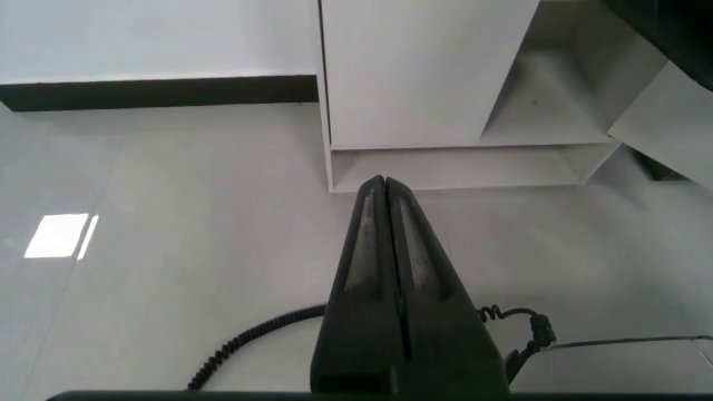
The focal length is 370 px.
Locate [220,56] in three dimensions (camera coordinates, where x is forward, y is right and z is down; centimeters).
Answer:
(75.8, -27.9, -31.4)

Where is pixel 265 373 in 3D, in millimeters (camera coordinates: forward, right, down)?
(543, -131, 247)

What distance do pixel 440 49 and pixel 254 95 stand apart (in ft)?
1.581

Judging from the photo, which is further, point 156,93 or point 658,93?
point 156,93

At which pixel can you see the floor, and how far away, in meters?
(167, 223), 0.680 meters

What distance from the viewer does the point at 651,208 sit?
28.22 inches

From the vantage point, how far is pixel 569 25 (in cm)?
72.8

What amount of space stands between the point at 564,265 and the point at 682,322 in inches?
8.00

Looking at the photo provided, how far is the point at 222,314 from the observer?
0.602 m

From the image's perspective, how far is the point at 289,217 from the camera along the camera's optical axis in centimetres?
68.9

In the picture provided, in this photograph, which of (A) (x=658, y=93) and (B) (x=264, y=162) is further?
(B) (x=264, y=162)

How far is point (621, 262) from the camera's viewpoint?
2.172 feet

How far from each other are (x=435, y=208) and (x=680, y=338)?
0.454 meters

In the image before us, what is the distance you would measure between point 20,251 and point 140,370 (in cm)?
33.4

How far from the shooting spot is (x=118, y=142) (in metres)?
0.764

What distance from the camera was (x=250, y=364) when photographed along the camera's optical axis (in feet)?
1.795

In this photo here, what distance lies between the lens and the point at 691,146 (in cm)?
57.0
